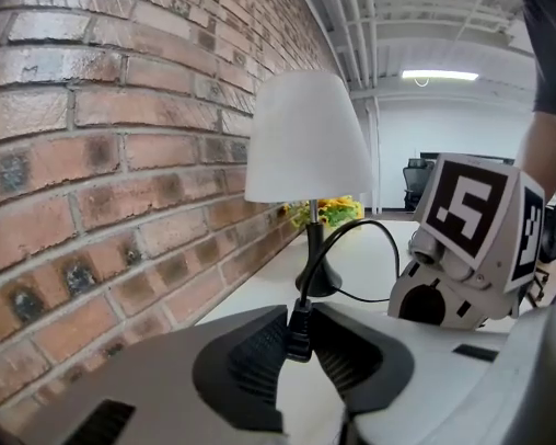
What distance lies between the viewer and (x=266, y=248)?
1.460 ft

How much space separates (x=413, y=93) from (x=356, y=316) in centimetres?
375.4

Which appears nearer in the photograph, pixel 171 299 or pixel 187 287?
pixel 171 299

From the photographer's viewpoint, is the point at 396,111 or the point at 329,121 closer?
the point at 329,121

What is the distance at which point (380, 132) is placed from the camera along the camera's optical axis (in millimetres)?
2703

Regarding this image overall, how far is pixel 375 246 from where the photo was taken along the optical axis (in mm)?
429

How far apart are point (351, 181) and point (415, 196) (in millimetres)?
2617

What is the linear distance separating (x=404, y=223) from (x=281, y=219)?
500mm

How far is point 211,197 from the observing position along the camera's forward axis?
29.1cm

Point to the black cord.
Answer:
[363, 223]

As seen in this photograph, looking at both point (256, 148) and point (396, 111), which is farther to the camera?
point (396, 111)

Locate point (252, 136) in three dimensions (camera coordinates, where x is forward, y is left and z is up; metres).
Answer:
(0.215, 0.037, 0.119)

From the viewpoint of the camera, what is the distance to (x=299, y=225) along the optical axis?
0.523 meters

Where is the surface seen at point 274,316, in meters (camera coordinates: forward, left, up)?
(0.089, 0.003, -0.054)

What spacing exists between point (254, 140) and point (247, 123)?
0.653 ft

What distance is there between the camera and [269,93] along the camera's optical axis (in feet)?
0.591

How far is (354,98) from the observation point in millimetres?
2465

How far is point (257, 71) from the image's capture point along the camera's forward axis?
36.0 centimetres
